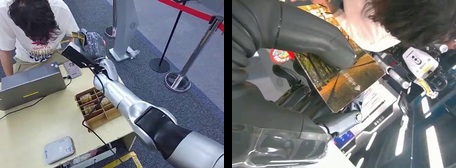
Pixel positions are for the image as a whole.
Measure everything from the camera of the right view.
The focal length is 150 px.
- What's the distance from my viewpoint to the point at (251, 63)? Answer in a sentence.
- Measured from the camera, the point at (251, 63) is 1.63 meters away.
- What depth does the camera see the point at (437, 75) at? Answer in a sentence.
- From the viewpoint of this photo, the point at (437, 75) is 1.77 meters away.
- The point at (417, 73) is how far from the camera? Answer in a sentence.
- The estimated depth of the point at (417, 73) from the camera is 1.71 meters.
